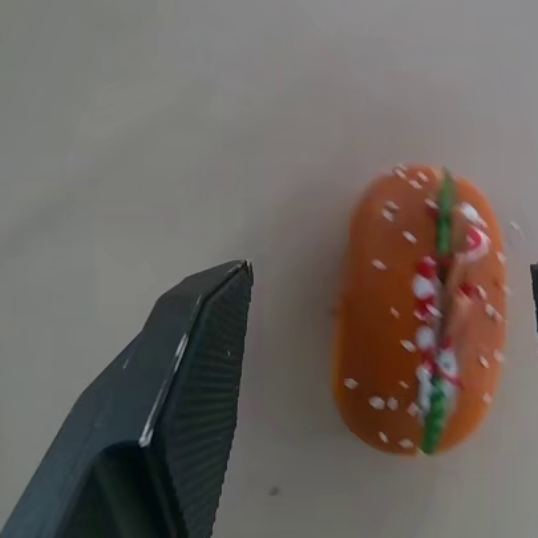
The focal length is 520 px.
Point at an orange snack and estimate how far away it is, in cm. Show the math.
Position in the image: (412, 326)
Opposite edges: (411, 452), (431, 168)
Apparent span = √((431 − 411)² + (452 − 168)²) = 285 px
Actual span ≈ 7.7 cm
Depth = focal length × actual span ÷ apparent span = 520 × 7.7 ÷ 285 = 14.0 cm
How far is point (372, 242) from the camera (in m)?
0.139
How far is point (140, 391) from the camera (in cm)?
6.2
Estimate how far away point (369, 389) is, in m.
0.129
